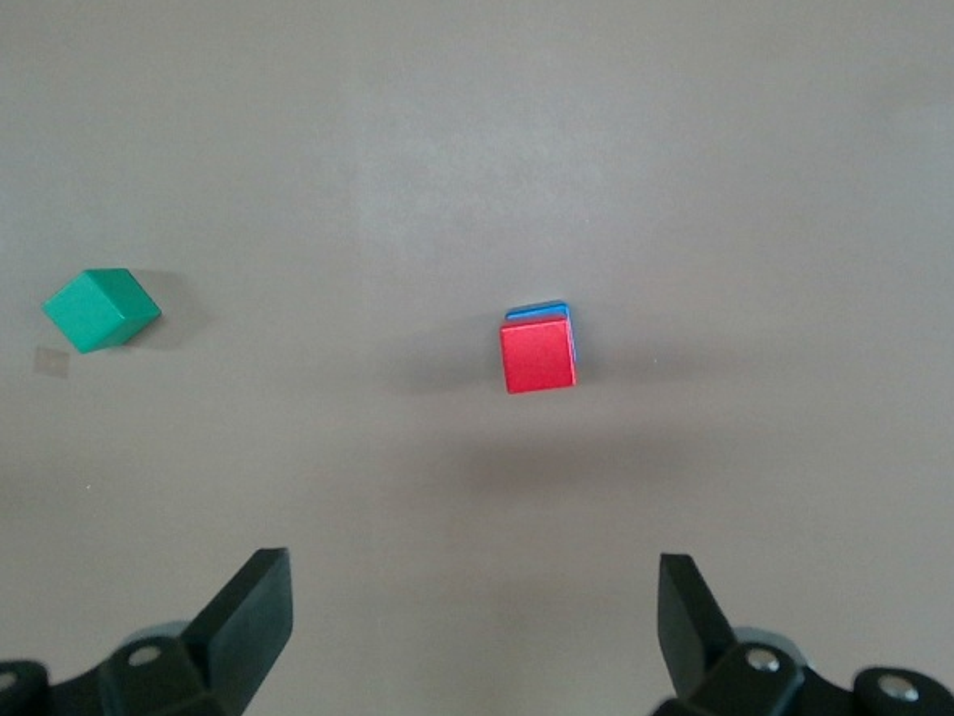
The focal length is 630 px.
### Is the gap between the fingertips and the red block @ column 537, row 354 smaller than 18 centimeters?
No.

